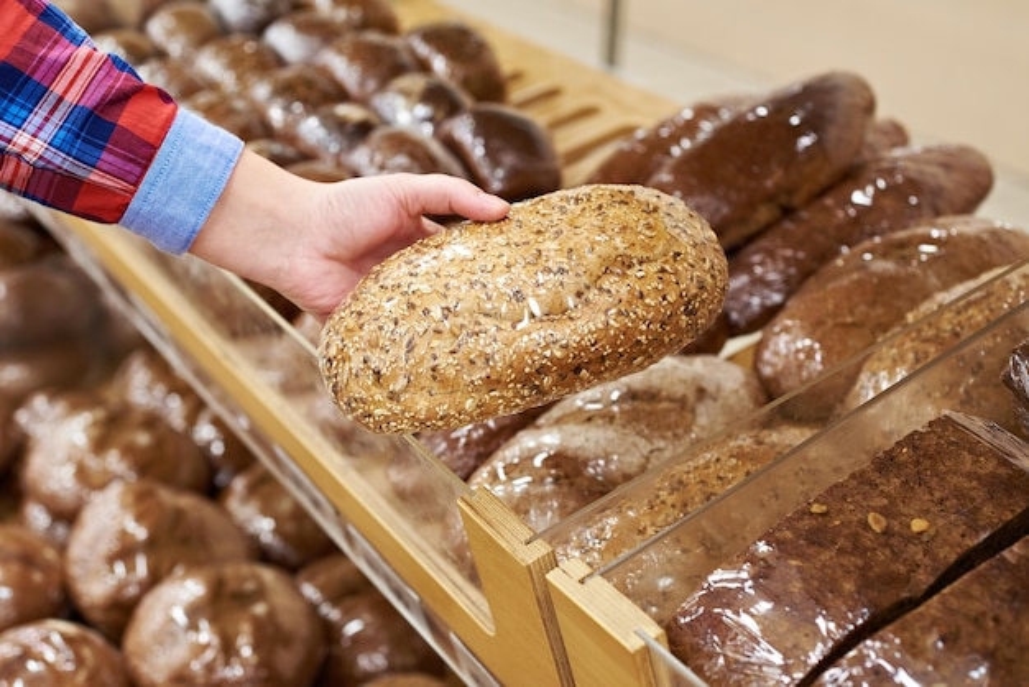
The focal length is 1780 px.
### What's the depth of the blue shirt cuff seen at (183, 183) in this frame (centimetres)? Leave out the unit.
98.5

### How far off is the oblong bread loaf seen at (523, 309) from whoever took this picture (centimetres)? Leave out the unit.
86.8

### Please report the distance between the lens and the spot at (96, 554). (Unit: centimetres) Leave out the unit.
131.9

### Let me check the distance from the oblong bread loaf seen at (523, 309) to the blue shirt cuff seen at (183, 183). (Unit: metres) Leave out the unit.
0.233

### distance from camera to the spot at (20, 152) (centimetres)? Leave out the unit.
94.3

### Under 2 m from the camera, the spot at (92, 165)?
yes

